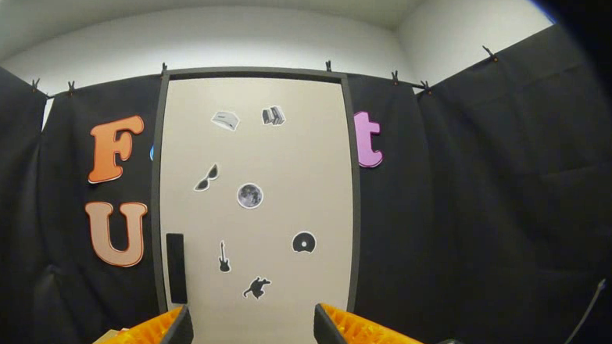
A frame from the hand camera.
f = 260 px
How much distance separates the camera from the shoe cabinet door located at (x=259, y=170)? In cm, please.
Answer:
42.9 cm
Could you estimate how far the spot at pixel (x=329, y=152) is from the camera? In cm, please.
Answer:
46.9 cm
Tell me the distance from the camera to the dark handle located at (x=176, y=267). In cm, please.
Answer:
34.4 cm
I'd like the distance from the camera to the spot at pixel (x=307, y=293). In cm, please.
Answer:
41.4 cm
How far does the spot at pixel (x=236, y=155) lie from the point of view of this shot? In cm, please.
Answer:
42.3 cm
How far into the scene is the spot at pixel (x=256, y=223), counting from the camera? In cm, please.
Answer:
41.1 cm
What's the range from the camera to the spot at pixel (x=134, y=234)? In cm, please.
Answer:
76.5 cm
